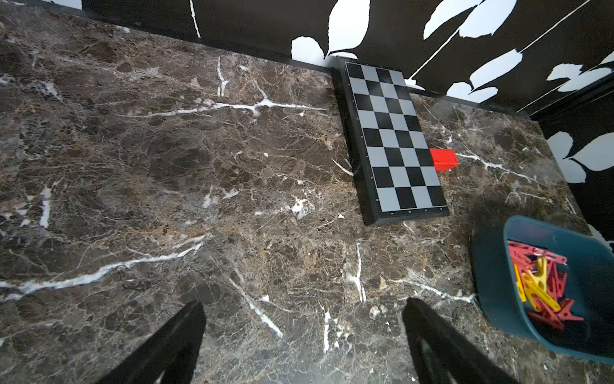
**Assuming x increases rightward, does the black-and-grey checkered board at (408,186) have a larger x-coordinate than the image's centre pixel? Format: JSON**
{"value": "yes"}

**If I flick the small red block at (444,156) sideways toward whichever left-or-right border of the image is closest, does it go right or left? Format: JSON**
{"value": "right"}

